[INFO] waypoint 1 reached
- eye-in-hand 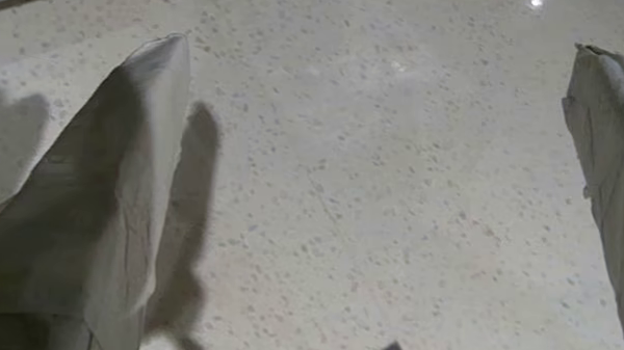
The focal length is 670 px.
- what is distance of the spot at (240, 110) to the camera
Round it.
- 31 cm
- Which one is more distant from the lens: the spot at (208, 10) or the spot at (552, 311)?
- the spot at (552, 311)
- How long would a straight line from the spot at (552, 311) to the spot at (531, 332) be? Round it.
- 2 cm
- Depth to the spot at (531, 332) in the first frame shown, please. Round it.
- 37 cm
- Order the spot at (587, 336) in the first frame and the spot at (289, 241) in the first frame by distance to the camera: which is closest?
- the spot at (289, 241) in the first frame
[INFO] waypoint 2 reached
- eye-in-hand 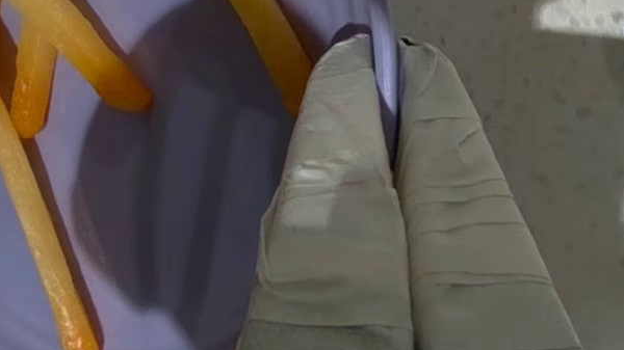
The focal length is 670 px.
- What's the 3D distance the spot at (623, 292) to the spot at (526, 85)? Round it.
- 7 cm
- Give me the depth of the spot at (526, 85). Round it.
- 20 cm
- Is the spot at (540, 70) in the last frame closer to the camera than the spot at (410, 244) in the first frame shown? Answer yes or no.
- yes
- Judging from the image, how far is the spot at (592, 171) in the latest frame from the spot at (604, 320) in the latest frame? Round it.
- 5 cm
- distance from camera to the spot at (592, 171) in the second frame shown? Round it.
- 20 cm
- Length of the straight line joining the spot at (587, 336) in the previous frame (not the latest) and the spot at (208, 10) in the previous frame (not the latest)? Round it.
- 27 cm
